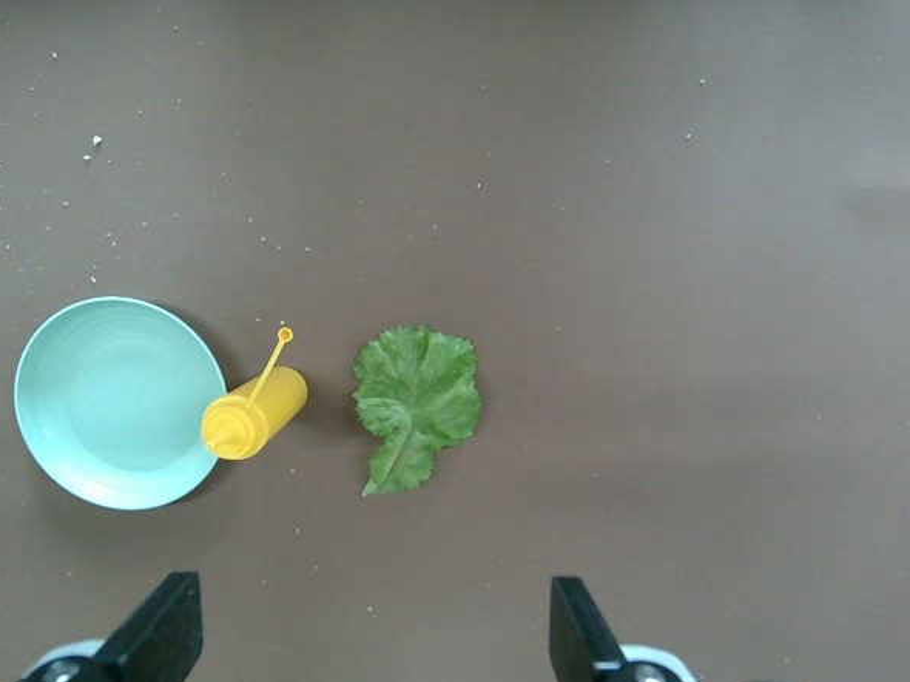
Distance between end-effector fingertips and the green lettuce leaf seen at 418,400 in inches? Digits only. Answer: 15.2
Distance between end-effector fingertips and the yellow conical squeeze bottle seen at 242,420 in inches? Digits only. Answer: 10.7
